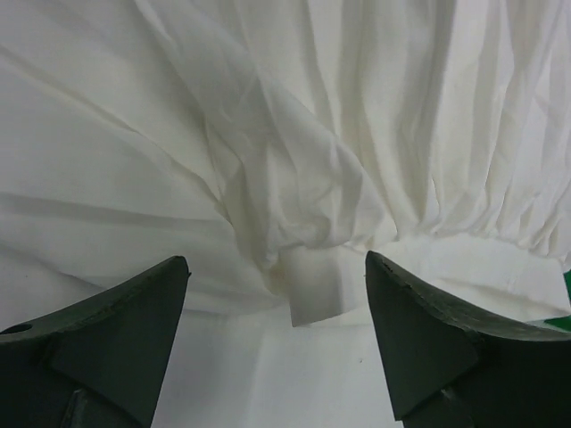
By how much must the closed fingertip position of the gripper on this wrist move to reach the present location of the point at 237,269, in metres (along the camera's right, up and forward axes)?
(-0.021, -0.009, 0.036)

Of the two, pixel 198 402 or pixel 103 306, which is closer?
pixel 103 306

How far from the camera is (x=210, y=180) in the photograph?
0.561ft

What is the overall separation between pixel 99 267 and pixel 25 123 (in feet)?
0.206

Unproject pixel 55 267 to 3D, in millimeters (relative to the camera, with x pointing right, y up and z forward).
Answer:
(-95, -21, 143)

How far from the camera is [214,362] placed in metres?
0.185

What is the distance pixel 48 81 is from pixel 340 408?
247 mm

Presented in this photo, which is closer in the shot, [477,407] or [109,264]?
[477,407]

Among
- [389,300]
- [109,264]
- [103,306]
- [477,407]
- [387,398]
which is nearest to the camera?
[477,407]

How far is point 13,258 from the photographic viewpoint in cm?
13.5

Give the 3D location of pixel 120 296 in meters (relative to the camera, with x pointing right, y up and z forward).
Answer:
(-0.046, -0.022, 0.097)

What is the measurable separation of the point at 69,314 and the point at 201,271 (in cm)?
9.0

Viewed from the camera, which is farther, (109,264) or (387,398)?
(387,398)

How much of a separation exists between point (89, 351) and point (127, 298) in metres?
0.021

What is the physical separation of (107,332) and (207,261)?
9.3 centimetres

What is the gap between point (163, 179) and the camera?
0.525 feet

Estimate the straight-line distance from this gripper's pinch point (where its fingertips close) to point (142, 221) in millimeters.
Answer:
63

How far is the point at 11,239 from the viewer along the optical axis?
134 millimetres

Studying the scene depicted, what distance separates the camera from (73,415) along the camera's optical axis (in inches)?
2.83

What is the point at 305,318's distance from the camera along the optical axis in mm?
192

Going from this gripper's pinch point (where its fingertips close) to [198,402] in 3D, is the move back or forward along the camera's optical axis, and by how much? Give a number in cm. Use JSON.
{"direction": "forward", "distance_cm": 3.5}

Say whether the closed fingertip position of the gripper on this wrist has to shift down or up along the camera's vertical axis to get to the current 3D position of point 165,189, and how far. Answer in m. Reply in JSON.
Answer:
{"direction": "up", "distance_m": 0.032}

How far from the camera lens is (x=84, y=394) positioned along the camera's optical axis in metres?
0.074

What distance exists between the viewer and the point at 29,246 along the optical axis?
0.137 m

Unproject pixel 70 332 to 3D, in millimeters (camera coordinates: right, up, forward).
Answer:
(-44, -24, 72)

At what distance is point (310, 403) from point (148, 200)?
0.534 feet

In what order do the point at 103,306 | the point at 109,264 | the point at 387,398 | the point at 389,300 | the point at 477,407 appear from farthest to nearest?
the point at 387,398 → the point at 109,264 → the point at 389,300 → the point at 103,306 → the point at 477,407
